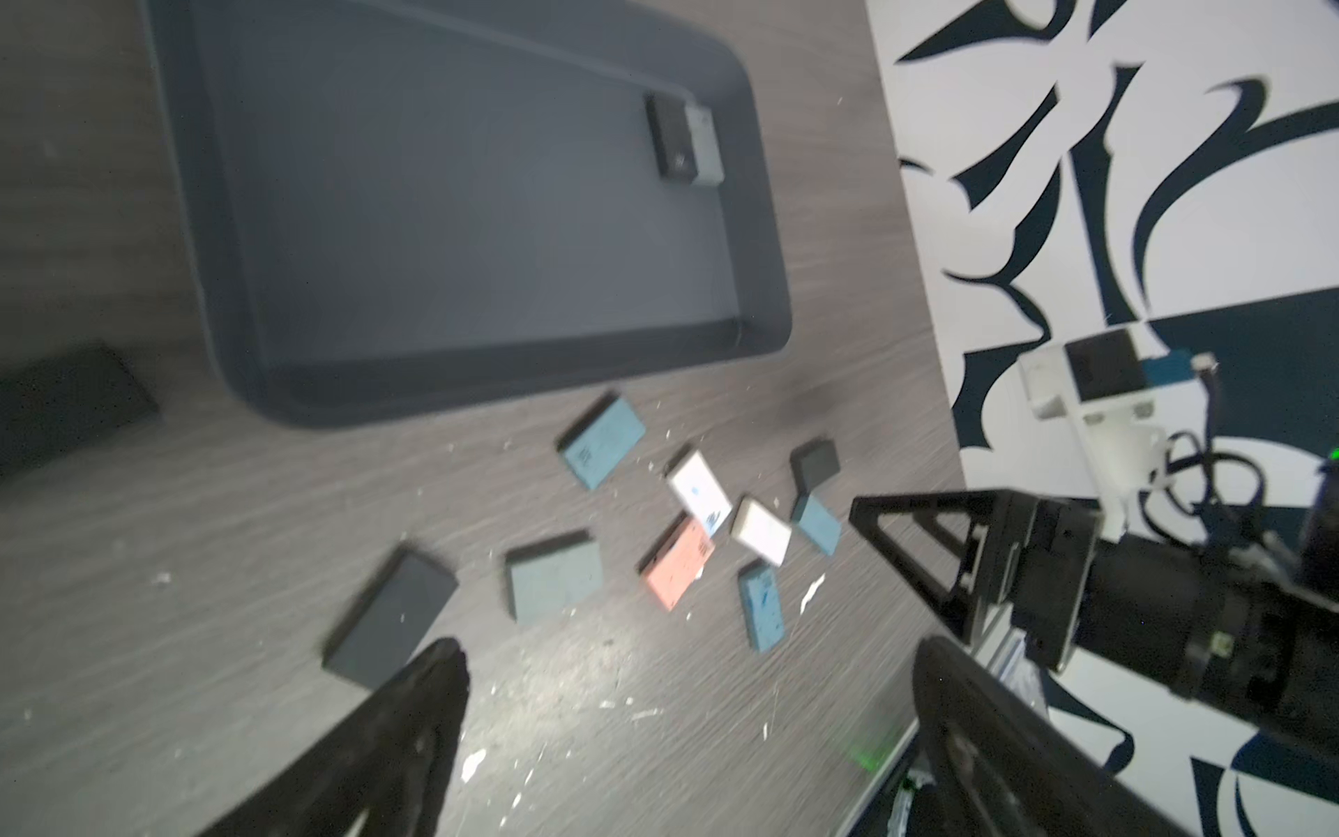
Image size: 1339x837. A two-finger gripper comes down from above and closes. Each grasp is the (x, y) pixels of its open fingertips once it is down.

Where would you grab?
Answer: [[537, 492], [656, 405]]

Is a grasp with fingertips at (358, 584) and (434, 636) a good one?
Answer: Yes

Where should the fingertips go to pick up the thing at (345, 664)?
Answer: [[339, 590], [443, 644]]

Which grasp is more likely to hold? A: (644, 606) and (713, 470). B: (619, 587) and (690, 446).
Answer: A

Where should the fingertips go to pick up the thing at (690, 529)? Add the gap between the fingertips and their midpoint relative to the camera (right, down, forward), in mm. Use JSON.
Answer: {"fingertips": [[645, 478], [709, 569]], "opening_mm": 73, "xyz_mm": [-2, 70, 284]}

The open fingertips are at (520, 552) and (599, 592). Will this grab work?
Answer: No

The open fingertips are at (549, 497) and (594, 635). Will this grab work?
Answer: Yes

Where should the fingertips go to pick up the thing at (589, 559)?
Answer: [[547, 525], [559, 635]]

